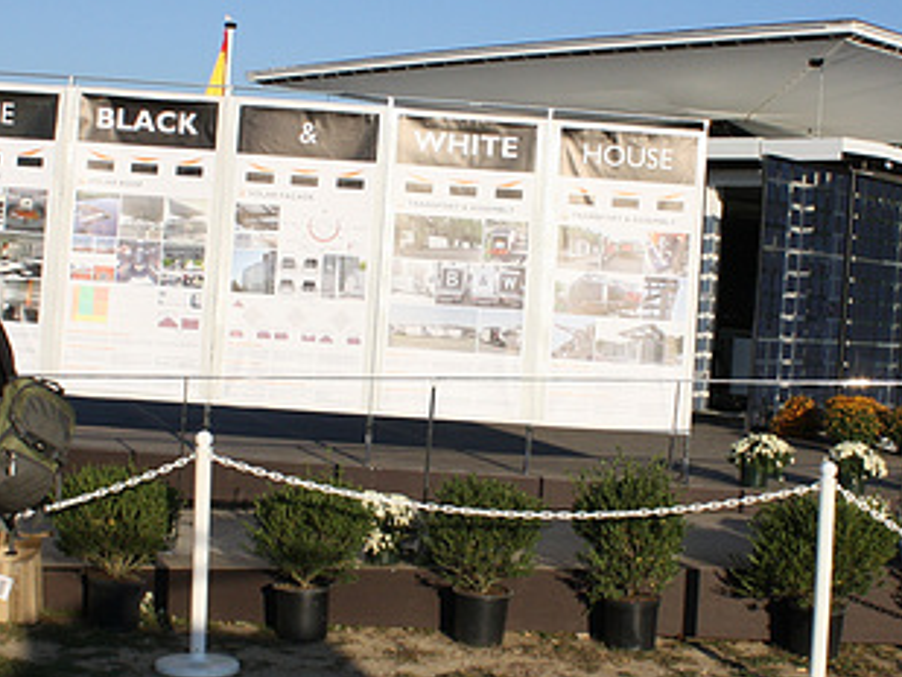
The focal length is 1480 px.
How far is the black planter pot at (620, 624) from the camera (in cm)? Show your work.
Edges: (589, 624), (657, 624)
Physical size ≈ 37.4 cm
Size in the image = 657 − 589 = 68 px
Depth = focal length × physical size / size in the image = 1480 × 37.4 / 68 = 814.0 cm
